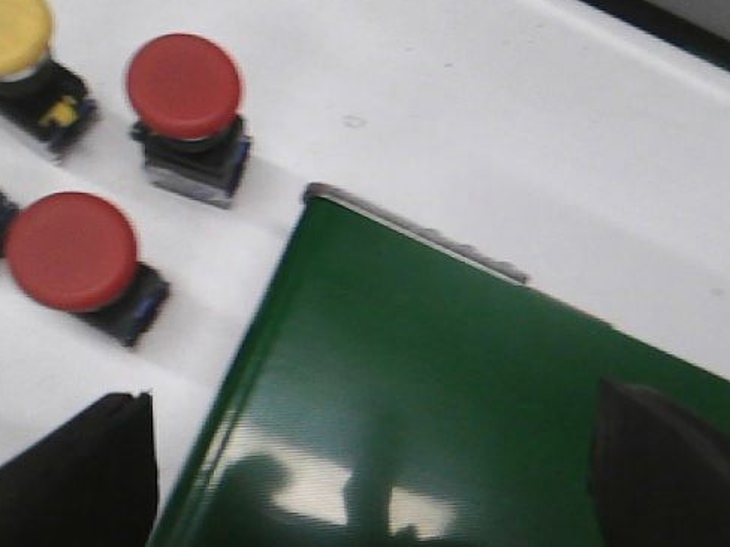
Along the camera's viewing axis, the surface at [45, 447] is 8.9 cm out.
In this photo, of the surface at [187, 183] and the surface at [442, 322], the more distant one is the surface at [187, 183].
From the viewpoint of this photo, the surface at [166, 478] is 27.7 cm away.
Judging by eye, the surface at [442, 105] is 33.9 cm from the camera.
In the real scene, the surface at [166, 478] and the surface at [428, 331] are separated by 11.8 cm, point to point.
